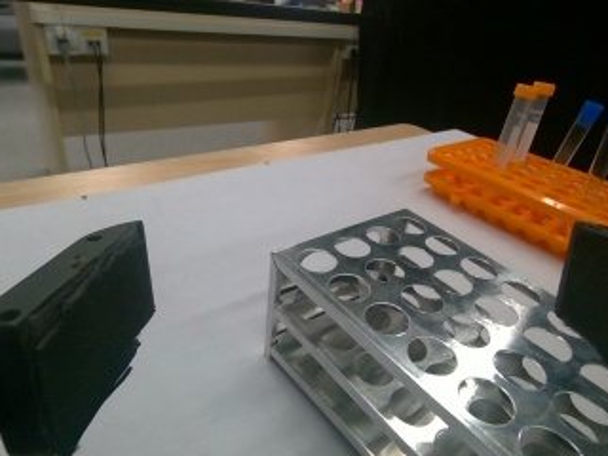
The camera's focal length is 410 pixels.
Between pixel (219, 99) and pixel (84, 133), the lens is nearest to pixel (84, 133).
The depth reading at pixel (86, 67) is 1.33 m.
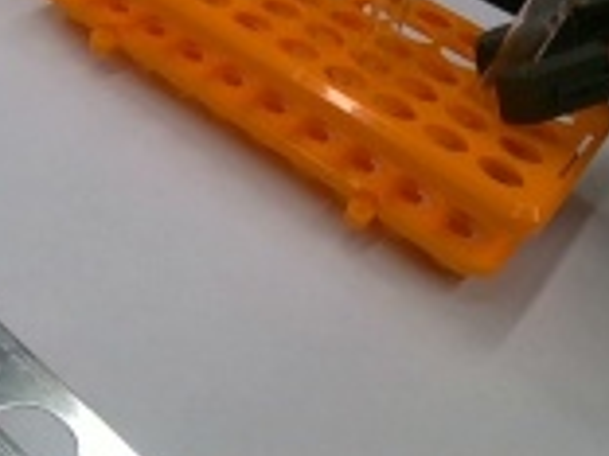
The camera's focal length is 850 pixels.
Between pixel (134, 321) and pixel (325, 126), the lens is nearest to pixel (134, 321).
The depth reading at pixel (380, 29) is 0.36 m.
